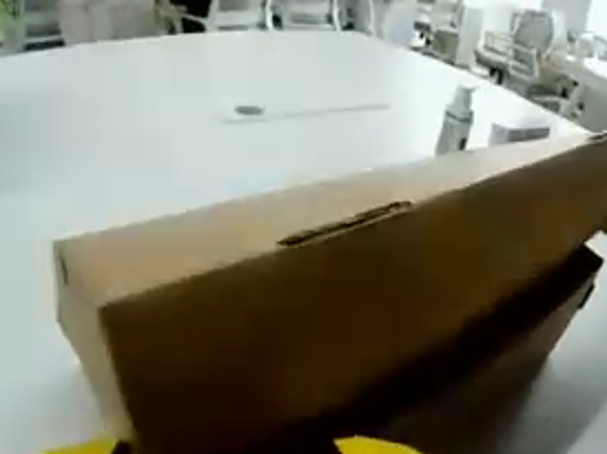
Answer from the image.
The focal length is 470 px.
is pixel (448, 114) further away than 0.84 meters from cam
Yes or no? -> No
